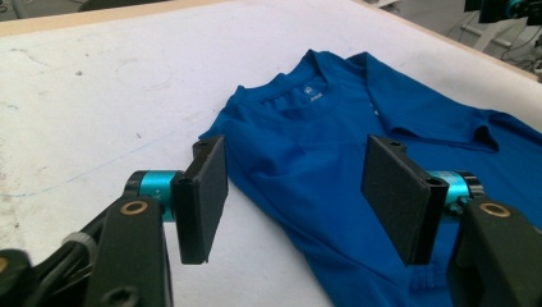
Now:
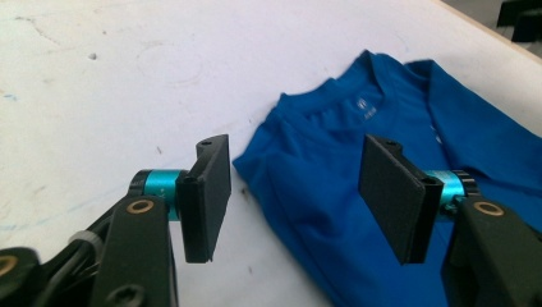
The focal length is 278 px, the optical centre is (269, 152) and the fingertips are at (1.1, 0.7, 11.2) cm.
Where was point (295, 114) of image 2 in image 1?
[250, 100]
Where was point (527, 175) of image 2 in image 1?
[451, 133]
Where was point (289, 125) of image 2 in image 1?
[244, 108]
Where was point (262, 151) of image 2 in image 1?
[223, 128]
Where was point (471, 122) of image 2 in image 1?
[402, 96]
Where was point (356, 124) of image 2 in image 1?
[302, 104]
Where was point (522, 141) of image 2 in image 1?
[447, 108]
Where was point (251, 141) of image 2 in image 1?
[214, 123]
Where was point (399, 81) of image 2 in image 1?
[341, 71]
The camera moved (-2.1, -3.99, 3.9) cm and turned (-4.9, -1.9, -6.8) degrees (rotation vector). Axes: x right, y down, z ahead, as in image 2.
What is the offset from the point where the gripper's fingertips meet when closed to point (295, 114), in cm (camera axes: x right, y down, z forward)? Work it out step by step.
Match in image 1: (250, 100)
Lens distortion: small
With the camera's turn undone = (250, 100) rotated by (4.9, 1.9, 6.8) degrees = (267, 74)
Disparity in y = 74 − 114 = -40 px
Pixels from centre = 74 − 152 = -78 px
Depth = (focal length × move down − pixels from centre × move ahead) ÷ disparity = (278 × (-3.99) − (-78) × 3.9) ÷ (-40) = (-1109.22 − (-304.2)) ÷ (-40) = -805.02 ÷ (-40) = 20.1 cm
Right of the camera = (x − centre x) × depth ÷ focal length = (295 − 269) × 20.1 ÷ 278 = 1.9 cm
Down from the camera = (y − centre y) × depth ÷ focal length = (114 − 152) × 20.1 ÷ 278 = -2.7 cm
From the fingertips = (right, down, depth) − fingertips = (1.9, -2.7, 20.1) − (1.1, 0.7, 11.2) = (0.8, -3.4, 8.9) cm
Is that point where the fingertips would close? no
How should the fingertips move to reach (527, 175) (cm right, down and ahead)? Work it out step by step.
Match in image 1: (451, 133)
Lens distortion: small
With the camera's turn undone = (451, 133) rotated by (4.9, 1.9, 6.8) degrees = (468, 131)
Disparity in x = 468 − 527 = -59 px
Pixels from centre = 468 − 269 = 199 px
Depth = (focal length × move right − pixels from centre × move ahead) ÷ disparity = (278 × (-2.1) − 199 × 3.9) ÷ (-59) = (-583.8 − 776.1) ÷ (-59) = -1359.9 ÷ (-59) = 23.0 cm
Right of the camera ≈ 21.6 cm
Down from the camera ≈ 2.0 cm
From the fingertips = (right, down, depth) − fingertips = (21.6, 2.0, 23.0) − (1.1, 0.7, 11.2) = (20.5, 1.3, 11.8) cm
Is that point where the fingertips would close? no
